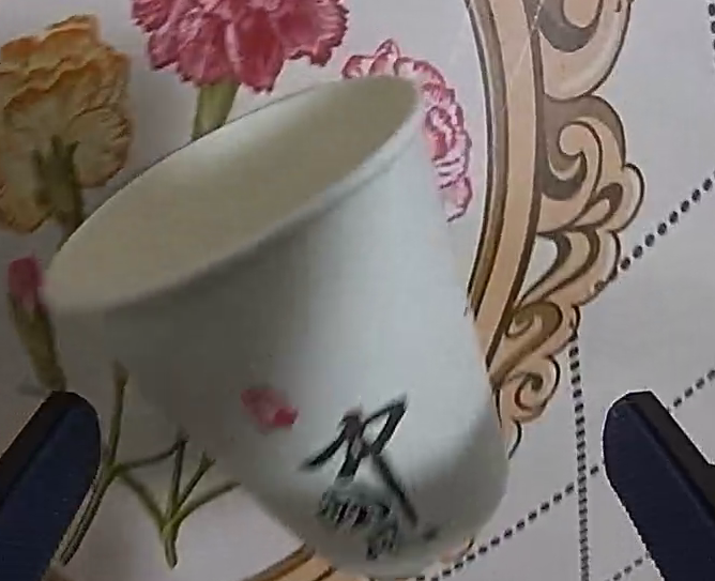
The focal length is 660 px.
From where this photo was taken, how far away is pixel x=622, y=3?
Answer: The image puts pixel x=622, y=3 at a depth of 7.0 inches.
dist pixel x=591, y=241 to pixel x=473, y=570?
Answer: Pixel x=473, y=570 lies at a distance from pixel x=591, y=241 of about 5.6 inches.
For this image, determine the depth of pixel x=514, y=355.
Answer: The estimated depth of pixel x=514, y=355 from the camera is 8.5 inches.
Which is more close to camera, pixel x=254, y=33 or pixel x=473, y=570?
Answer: Weighing pixel x=254, y=33 against pixel x=473, y=570 for camera distance, the nearer is pixel x=254, y=33.
